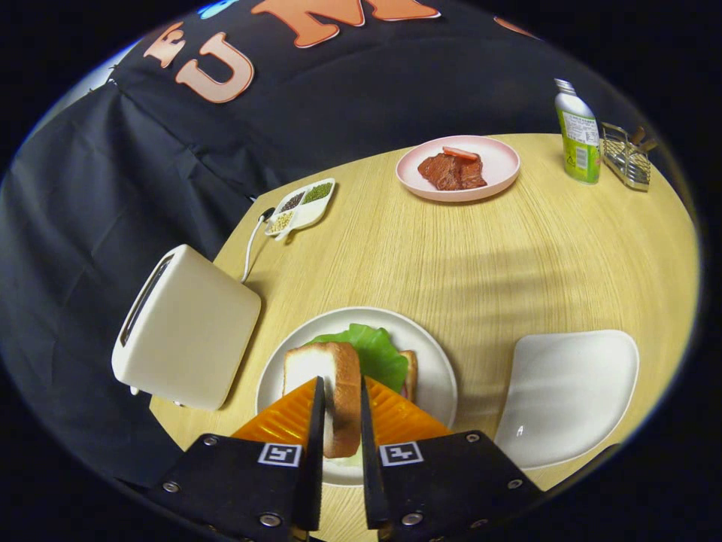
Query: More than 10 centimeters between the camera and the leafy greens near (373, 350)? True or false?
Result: true
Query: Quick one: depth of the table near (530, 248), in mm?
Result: Approximately 219 millimeters.
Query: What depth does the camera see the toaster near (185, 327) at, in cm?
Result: 22.7 centimeters.
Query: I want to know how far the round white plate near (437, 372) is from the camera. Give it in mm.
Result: Depth: 177 millimeters.
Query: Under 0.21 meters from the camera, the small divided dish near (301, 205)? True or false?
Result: false
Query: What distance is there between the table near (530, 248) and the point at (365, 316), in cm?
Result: About 19.6 centimeters apart.
